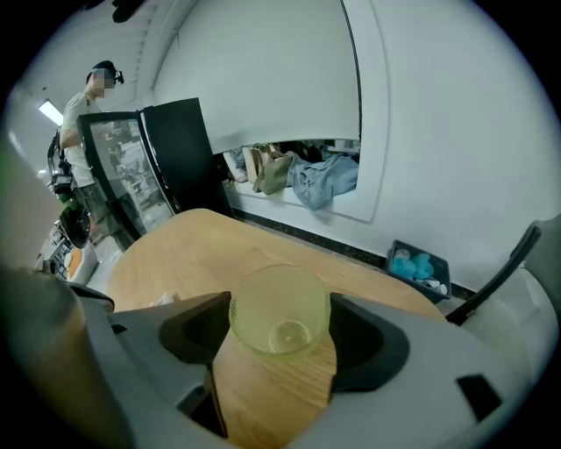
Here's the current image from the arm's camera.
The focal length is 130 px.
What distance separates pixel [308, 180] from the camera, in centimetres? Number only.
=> 66
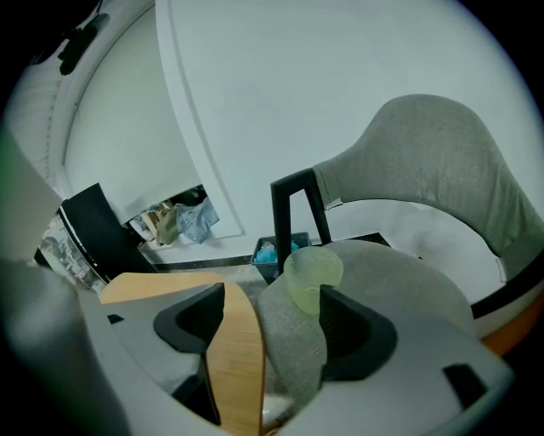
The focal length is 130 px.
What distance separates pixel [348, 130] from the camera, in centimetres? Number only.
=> 45
